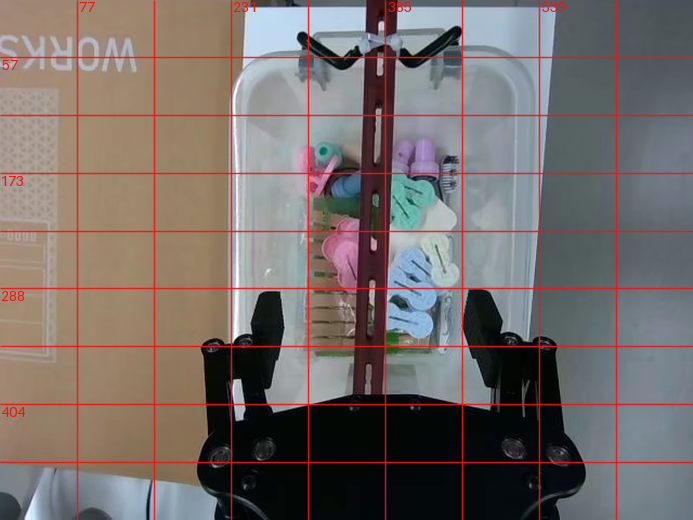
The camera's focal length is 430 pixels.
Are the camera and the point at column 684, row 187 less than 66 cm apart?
no
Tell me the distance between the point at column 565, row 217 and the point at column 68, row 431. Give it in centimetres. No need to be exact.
95
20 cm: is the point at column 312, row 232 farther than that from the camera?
yes
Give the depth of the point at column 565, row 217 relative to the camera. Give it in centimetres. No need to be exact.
90
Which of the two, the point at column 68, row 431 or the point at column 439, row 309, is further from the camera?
point at column 68, row 431
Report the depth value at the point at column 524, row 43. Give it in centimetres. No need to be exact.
39
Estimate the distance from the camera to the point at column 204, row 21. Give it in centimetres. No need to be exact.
47
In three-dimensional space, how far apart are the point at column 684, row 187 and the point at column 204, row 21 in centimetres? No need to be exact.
95
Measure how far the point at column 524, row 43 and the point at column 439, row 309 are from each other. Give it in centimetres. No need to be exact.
26
